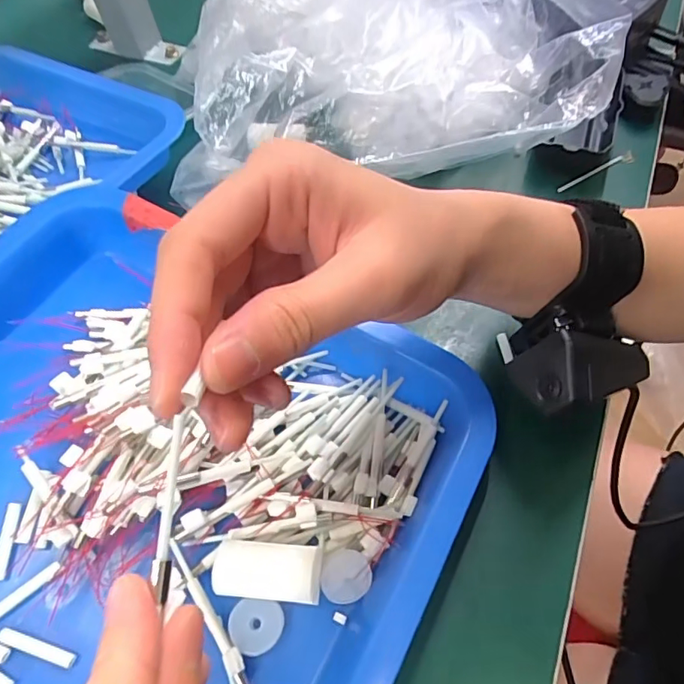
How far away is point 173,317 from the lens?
12.7 cm

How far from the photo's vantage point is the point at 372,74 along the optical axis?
0.30 metres

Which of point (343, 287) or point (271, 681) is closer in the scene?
point (343, 287)

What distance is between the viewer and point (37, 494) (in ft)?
0.76

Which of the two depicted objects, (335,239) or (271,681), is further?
(271,681)

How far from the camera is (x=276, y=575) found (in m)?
0.21

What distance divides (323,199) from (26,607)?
203 mm

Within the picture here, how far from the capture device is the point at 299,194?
14.8 centimetres

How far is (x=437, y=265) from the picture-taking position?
16.0 cm

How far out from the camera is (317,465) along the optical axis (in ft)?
0.77

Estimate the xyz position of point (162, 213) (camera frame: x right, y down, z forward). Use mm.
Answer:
(-94, -69, 280)

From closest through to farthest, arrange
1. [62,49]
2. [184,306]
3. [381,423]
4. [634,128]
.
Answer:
[184,306], [381,423], [634,128], [62,49]

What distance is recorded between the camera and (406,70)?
302 mm

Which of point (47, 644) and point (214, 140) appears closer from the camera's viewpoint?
point (47, 644)

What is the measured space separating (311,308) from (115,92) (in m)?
0.32

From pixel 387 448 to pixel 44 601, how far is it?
0.509 feet

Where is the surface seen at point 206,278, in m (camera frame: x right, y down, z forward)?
(-0.034, -0.017, 0.134)

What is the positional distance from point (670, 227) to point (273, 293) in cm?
20.5

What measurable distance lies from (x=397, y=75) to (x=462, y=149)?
6.2 centimetres

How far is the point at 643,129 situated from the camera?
0.36 metres

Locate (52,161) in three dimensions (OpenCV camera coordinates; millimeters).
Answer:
(-193, -122, 360)

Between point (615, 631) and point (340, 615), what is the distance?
334 mm

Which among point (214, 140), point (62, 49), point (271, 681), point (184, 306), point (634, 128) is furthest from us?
point (62, 49)
